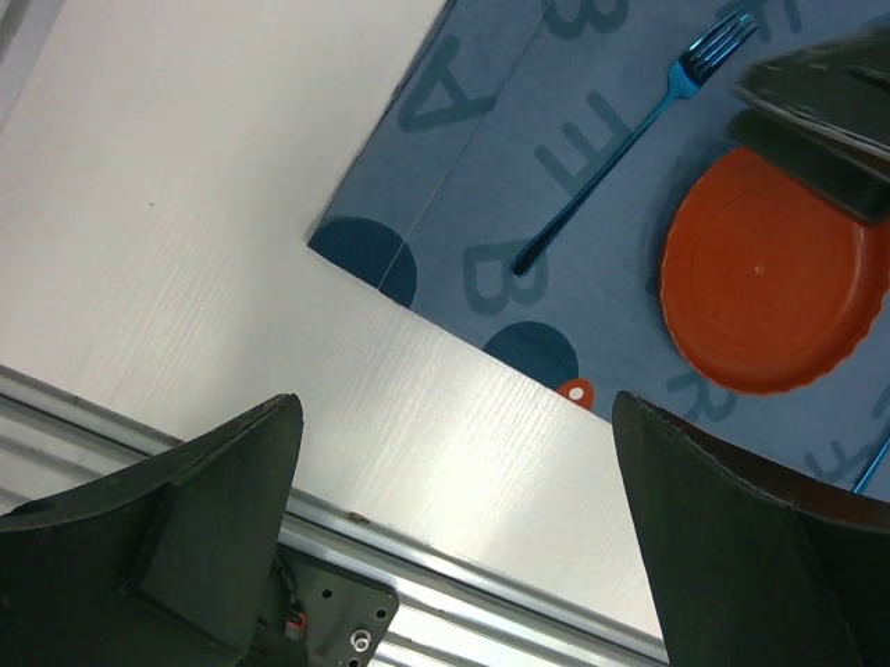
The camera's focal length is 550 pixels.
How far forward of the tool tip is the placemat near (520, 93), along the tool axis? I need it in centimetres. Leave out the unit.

24.2

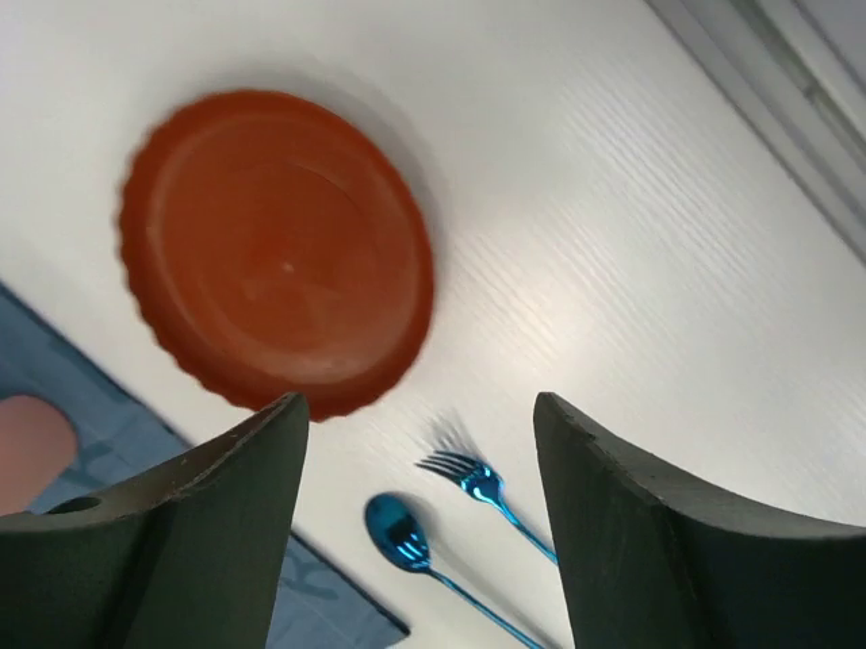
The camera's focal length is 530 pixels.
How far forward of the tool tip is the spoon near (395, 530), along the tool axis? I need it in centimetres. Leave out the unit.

3.8

